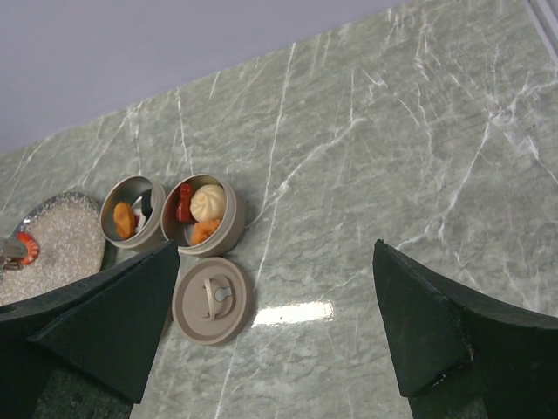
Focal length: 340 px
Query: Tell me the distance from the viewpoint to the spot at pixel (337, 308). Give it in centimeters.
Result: 40.8 centimeters.
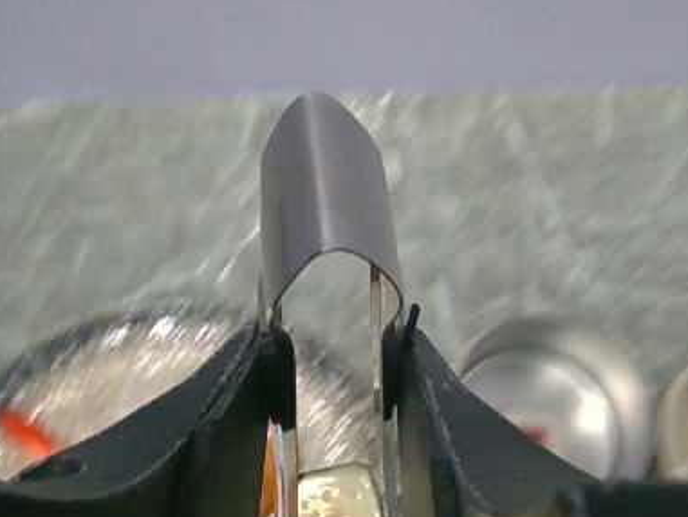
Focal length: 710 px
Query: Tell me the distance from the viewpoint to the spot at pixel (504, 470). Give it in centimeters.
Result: 7.6 centimeters.
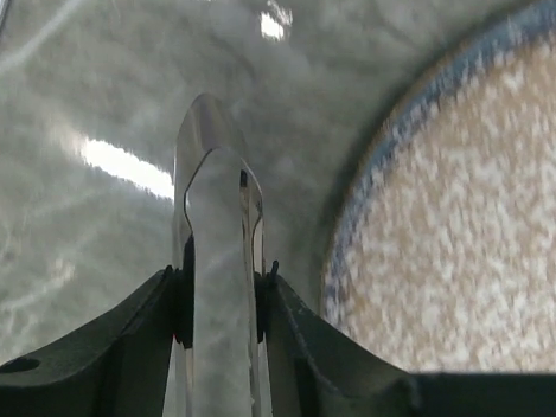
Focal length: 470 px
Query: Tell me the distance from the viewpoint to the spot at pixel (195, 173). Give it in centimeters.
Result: 21.0 centimeters.
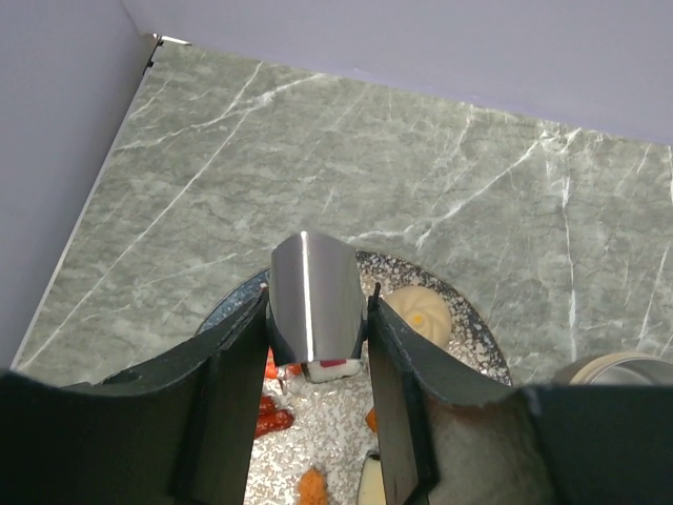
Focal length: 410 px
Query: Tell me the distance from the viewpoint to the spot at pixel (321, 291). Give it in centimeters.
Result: 12.6 centimeters.
